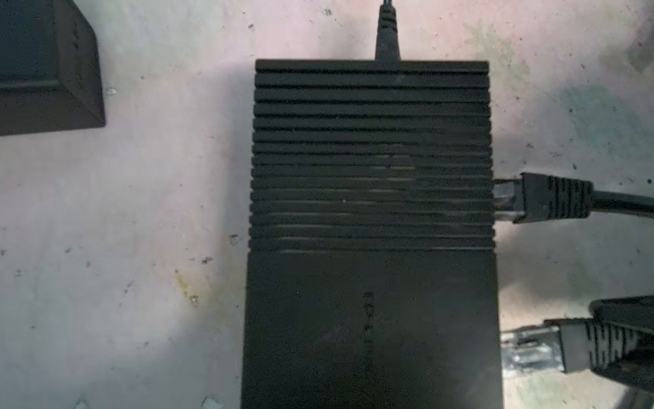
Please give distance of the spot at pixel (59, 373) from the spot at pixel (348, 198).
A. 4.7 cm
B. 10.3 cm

B

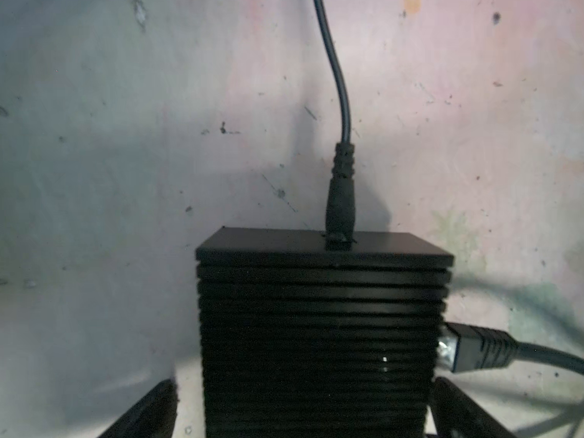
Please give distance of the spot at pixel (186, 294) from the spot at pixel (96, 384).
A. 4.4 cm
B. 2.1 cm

A

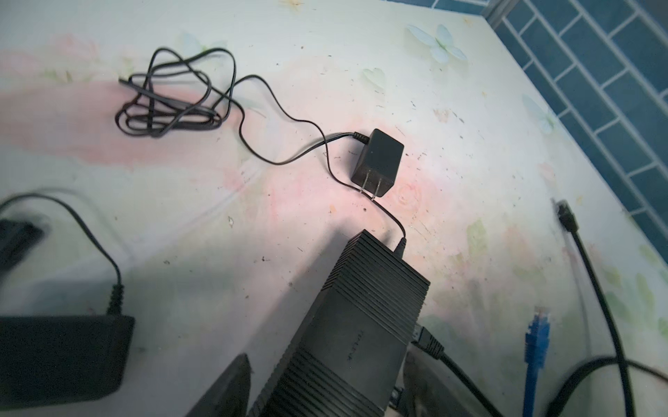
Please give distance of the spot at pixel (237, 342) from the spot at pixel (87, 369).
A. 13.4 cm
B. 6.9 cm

B

